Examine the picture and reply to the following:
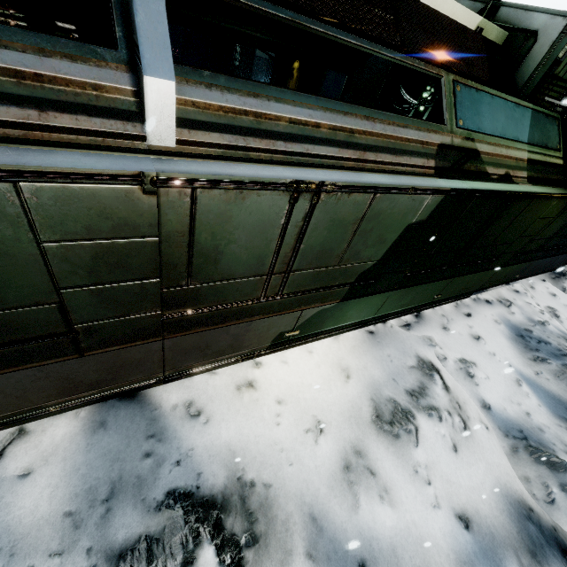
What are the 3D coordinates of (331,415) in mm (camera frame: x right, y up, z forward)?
(697, -1898, 4090)

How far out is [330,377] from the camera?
177 inches

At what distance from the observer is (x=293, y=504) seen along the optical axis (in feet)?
10.5

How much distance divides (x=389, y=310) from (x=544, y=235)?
4.05m

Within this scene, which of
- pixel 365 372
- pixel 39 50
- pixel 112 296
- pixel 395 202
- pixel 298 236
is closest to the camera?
pixel 39 50

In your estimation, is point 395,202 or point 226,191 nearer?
point 226,191

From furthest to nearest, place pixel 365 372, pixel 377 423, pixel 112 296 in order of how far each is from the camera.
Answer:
pixel 365 372 > pixel 377 423 > pixel 112 296

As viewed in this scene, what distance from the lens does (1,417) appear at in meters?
2.80

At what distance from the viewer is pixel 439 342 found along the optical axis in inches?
228

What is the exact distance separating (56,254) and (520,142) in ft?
20.5

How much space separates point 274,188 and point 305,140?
653mm

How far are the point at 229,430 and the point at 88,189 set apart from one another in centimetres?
309

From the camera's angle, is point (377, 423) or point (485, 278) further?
point (485, 278)

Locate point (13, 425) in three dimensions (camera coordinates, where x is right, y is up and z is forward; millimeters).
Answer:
(-2832, -1493, 2977)

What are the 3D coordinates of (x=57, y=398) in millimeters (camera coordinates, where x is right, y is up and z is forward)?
(-2363, -1197, 2959)

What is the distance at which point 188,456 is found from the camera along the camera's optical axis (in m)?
3.24

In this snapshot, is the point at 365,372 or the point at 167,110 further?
the point at 365,372

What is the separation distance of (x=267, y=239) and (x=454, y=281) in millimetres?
4788

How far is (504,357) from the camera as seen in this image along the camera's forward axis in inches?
241

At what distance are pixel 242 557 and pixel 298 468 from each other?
106 centimetres

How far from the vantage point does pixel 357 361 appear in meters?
4.86

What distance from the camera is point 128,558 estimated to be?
8.03 ft

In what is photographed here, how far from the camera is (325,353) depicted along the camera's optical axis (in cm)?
479
